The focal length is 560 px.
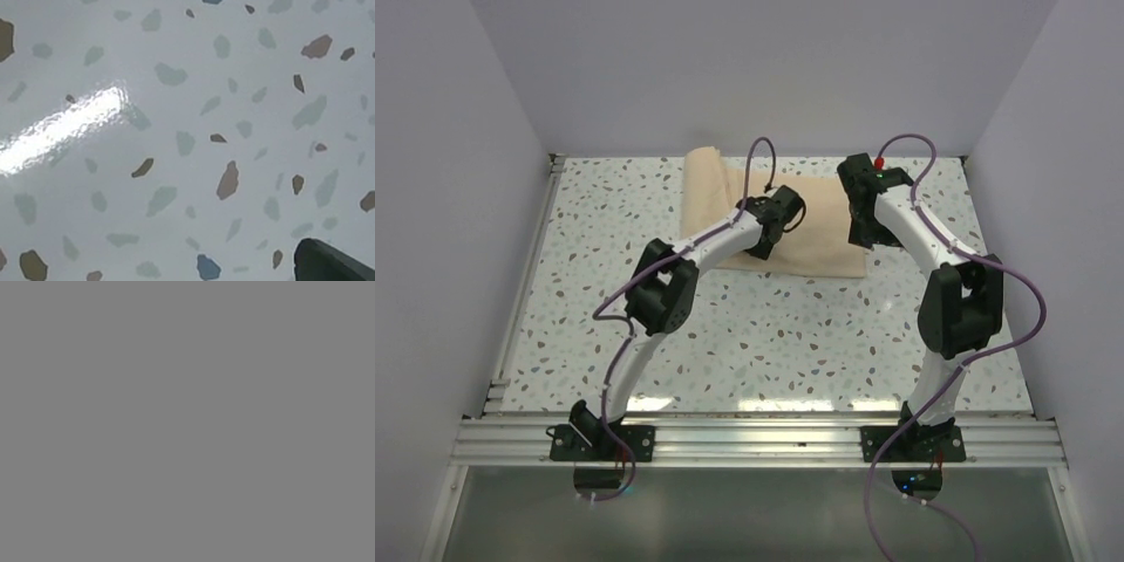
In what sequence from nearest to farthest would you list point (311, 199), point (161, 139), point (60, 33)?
point (60, 33) < point (161, 139) < point (311, 199)

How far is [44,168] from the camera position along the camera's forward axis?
26.5 cm

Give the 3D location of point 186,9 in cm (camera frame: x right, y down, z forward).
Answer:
(-0.1, -6.4, 28.1)

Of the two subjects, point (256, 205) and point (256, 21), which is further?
point (256, 205)

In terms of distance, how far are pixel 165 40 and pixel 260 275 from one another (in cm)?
15.9

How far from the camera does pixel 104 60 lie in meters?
0.267

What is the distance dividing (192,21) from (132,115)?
0.055m

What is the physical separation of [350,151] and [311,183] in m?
0.033

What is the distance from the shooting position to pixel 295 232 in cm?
34.9

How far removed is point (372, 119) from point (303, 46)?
74mm

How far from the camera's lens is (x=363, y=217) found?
37.4 cm

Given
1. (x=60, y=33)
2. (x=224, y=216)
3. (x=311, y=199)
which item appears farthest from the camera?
(x=311, y=199)

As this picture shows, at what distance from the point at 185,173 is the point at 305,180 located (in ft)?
0.275

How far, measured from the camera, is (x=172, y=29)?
28.0 centimetres

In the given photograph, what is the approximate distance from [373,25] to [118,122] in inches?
6.50

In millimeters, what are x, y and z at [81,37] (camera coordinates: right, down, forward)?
(-49, -47, 259)

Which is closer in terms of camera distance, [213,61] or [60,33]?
[60,33]

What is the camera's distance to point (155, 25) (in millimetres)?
275

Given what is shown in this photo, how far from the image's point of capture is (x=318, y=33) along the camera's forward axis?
12.65 inches

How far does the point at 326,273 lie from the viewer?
4.97 inches

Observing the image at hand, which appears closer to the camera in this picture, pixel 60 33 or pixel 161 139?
pixel 60 33

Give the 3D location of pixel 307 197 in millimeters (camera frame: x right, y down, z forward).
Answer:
(73, 36, 347)

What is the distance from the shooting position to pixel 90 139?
0.272 metres
